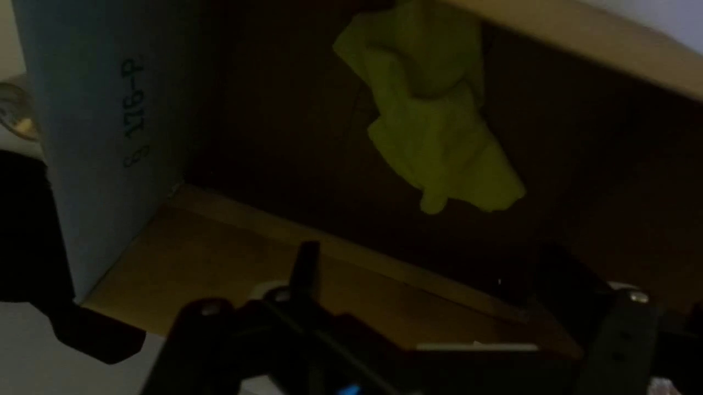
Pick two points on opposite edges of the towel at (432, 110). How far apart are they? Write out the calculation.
True size ≈ 13.9 cm
Endpoints: (367, 128), (484, 96)
Size in the image = √((484 − 367)² + (128 − 96)²) = 121 px
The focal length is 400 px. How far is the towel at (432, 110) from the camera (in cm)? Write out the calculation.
Depth = focal length × true size / size in the image = 400 × 13.9 / 121 = 46.0 cm
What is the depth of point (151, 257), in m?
0.43
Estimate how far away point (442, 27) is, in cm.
41.2
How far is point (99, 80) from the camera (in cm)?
29.7
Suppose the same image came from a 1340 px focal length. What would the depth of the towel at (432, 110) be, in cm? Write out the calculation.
Depth = focal length × true size / size in the image = 1340 × 13.9 / 121 = 153.9 cm
